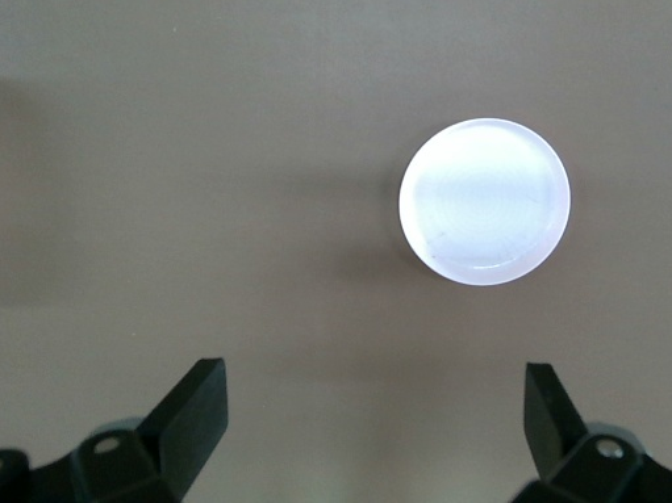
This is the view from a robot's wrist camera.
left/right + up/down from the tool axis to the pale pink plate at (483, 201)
91 millimetres to the right, then 1 millimetre up
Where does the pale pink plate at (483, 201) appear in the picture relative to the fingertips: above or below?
above
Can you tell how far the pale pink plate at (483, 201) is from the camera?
561 millimetres
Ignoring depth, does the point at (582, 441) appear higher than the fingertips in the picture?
no
